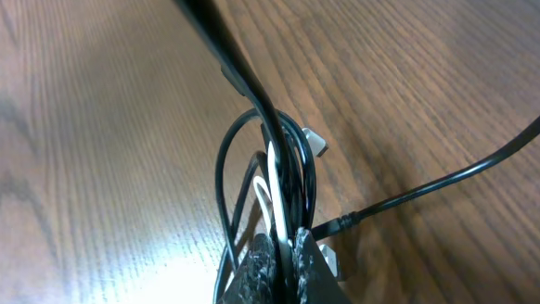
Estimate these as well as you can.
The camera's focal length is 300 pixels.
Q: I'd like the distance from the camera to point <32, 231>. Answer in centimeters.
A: ~23.4 centimeters
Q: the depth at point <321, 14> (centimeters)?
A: ~24.3 centimeters
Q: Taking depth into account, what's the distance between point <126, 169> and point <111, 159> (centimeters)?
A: ~1.8 centimeters
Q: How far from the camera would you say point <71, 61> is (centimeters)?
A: ~29.7 centimeters
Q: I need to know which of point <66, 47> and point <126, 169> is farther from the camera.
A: Point <66, 47>
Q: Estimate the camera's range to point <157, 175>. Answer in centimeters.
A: ~22.5 centimeters
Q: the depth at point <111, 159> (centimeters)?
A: ~24.0 centimeters
